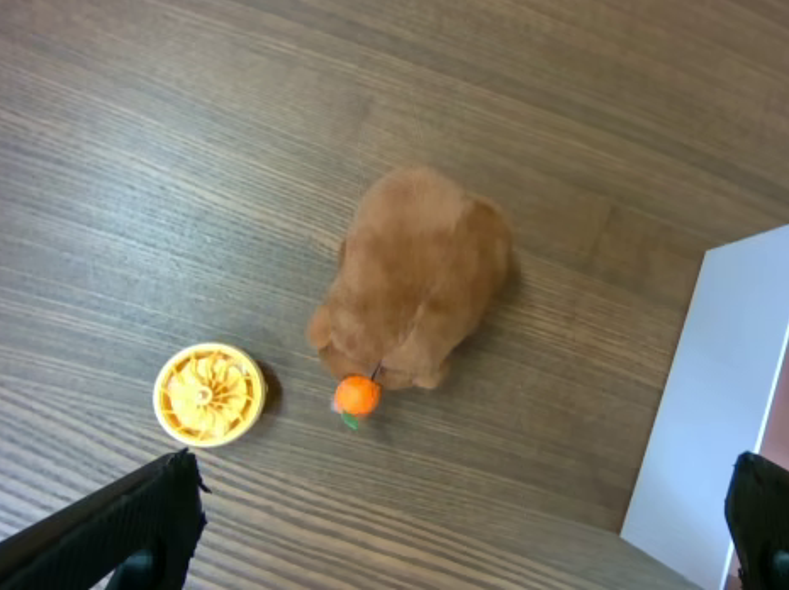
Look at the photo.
The yellow ribbed toy has a width of 5 centimetres.
Going straight from the yellow ribbed toy at [207, 387] to the brown plush bear at [426, 244] covers 13 centimetres.
The estimated depth of the brown plush bear from the camera is 24 centimetres.
